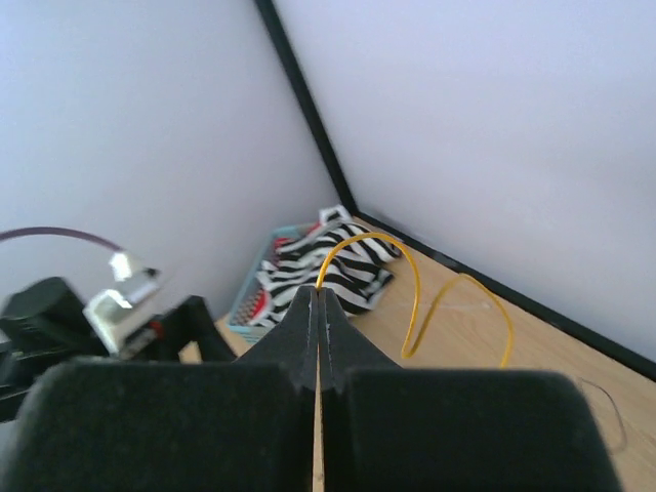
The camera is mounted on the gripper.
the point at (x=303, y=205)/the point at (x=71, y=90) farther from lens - The point at (x=303, y=205).
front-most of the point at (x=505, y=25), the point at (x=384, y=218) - The point at (x=505, y=25).
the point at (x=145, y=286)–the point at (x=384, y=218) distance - 714 millimeters.
